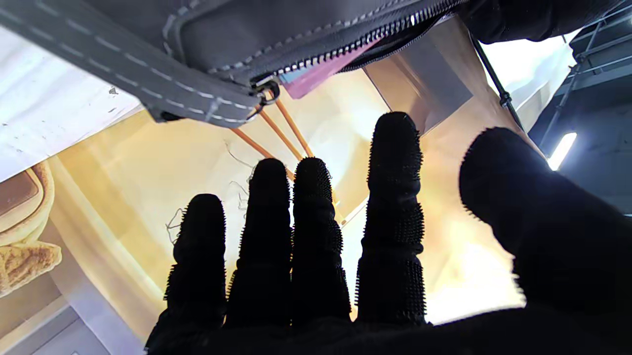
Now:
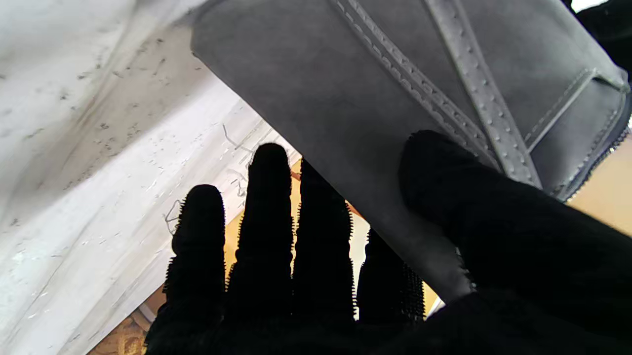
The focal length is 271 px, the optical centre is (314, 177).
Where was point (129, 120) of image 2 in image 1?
out of view
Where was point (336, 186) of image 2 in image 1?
moved
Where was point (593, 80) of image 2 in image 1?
moved
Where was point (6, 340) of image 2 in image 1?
out of view
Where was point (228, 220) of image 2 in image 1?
[97, 126]
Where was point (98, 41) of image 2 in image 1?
out of view
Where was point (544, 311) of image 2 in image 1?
on the gripper
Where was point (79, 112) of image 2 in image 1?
out of view
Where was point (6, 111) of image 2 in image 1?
out of view
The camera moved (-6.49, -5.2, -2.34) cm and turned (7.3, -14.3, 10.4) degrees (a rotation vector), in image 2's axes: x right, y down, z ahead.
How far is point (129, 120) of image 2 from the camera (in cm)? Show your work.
Same point in image 1: out of view, so can't triangulate
Depth ≈ 14.1 cm
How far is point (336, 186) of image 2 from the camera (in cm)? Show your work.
Same point in image 1: it moved, so can't triangulate
Depth ≈ 9.7 cm
